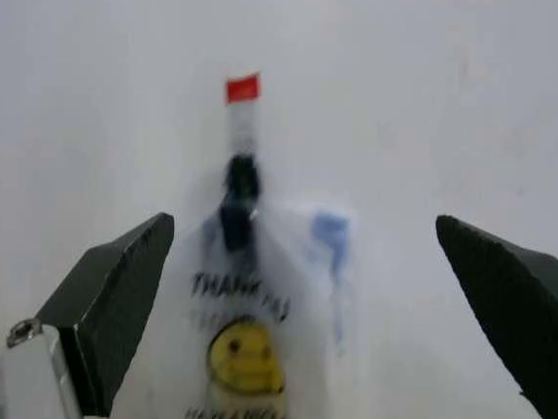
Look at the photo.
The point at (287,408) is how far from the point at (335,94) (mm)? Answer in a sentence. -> The Euclidean distance from the point at (335,94) to the point at (287,408) measures 316 mm.
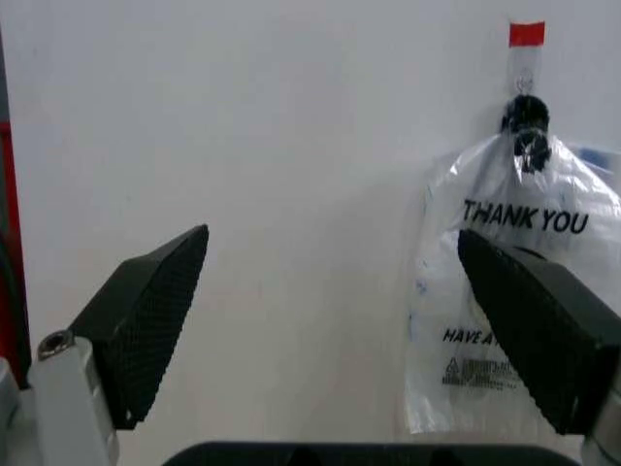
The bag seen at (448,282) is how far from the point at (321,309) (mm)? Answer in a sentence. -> The Euclidean distance from the point at (321,309) to the bag seen at (448,282) measures 195 mm.
